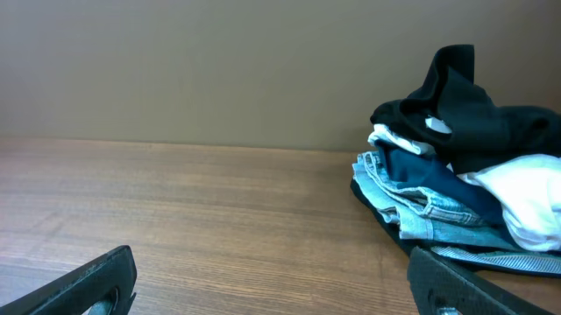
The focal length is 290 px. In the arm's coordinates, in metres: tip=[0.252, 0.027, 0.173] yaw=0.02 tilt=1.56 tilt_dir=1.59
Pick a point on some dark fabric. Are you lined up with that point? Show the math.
Dark fabric: pixel (500, 134)
Spot straight below the gripper: below the image
Error right in the image: about 0.224 m
Error up in the image: about 0.198 m
Image right, in the arm's axes = (cos(yaw), sin(yaw)) = (cos(0.02), sin(0.02)) = (1.000, 0.020)
Image up, in the arm's axes = (-sin(yaw), cos(yaw)) = (-0.020, 1.000)
Move = error right * image right + error up * image up = 0.224 * (1.000, 0.020) + 0.198 * (-0.020, 1.000) = (0.220, 0.202) m
New position = tip + move = (0.252, 0.027) + (0.220, 0.202) = (0.472, 0.229) m
Distance to move = sqrt(0.220^2 + 0.202^2) = 0.299 m
Lined up (within 0.02 m)? 0.299 >= 0.02, so no
